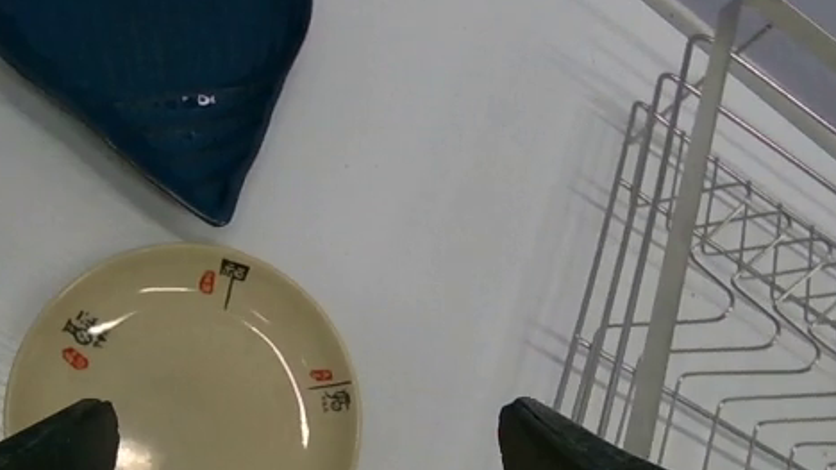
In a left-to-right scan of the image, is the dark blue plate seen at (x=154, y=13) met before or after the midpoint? before
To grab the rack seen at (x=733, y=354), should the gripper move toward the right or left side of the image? right
